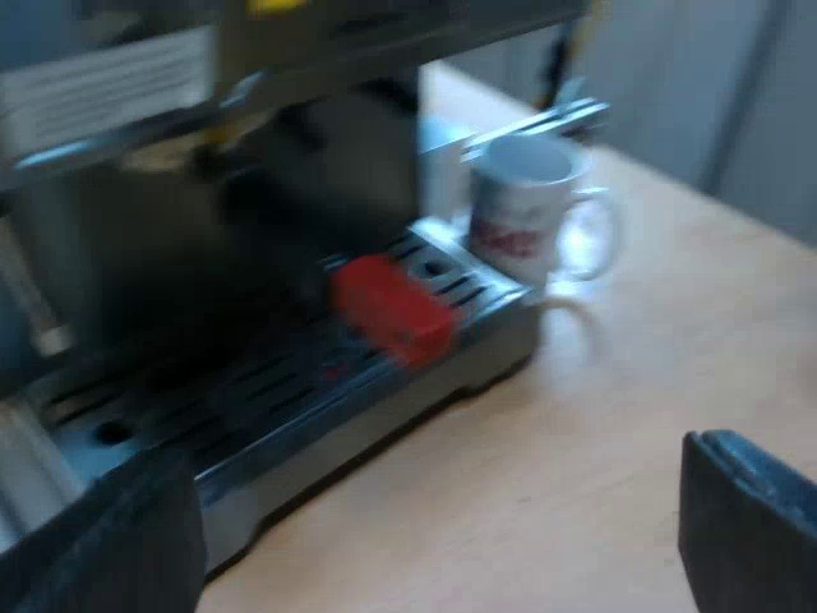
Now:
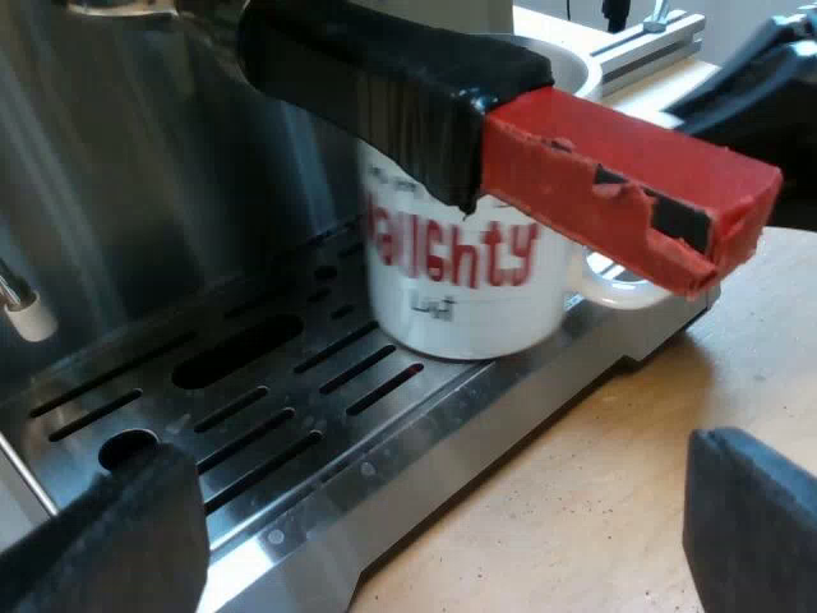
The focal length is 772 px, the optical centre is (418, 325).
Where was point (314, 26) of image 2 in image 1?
[250, 207]
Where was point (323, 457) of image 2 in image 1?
[244, 443]
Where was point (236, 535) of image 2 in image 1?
hidden
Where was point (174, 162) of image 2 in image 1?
[153, 238]
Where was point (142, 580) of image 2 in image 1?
on the gripper
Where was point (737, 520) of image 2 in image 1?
on the gripper
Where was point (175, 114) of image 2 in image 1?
[157, 207]
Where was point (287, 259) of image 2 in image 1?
[229, 303]
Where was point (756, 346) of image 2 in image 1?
[563, 382]
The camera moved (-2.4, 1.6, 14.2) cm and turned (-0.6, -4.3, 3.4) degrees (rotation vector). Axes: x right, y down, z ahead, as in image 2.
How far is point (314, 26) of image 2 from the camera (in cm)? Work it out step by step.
In image 1: (250, 207)
Lens distortion: small
Corrected for the turn = (250, 207) rotated by (0.6, 4.3, -3.4) degrees = (303, 209)
Shift in y = 209 - 26 = 183 px
Pixels from centre = 209 - 325 = -116 px
Depth = (focal length * move down - pixels from centre * move ahead) / shift = (772 * 1.6 - (-116) * 14.2) / 183 = (1235.2 - (-1647.2)) / 183 = 2882.4 / 183 = 15.8 cm
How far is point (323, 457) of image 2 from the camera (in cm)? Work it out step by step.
In image 1: (244, 443)
Lens distortion: small
Corrected for the turn = (244, 443) rotated by (0.6, 4.3, -3.4) degrees = (311, 441)
Shift in y = 441 - 457 = -16 px
Pixels from centre = 441 - 325 = 116 px
Depth = (focal length * move down - pixels from centre * move ahead) / shift = (772 * 1.6 - 116 * 14.2) / (-16) = (1235.2 - 1647.2) / (-16) = -412 / (-16) = 25.8 cm
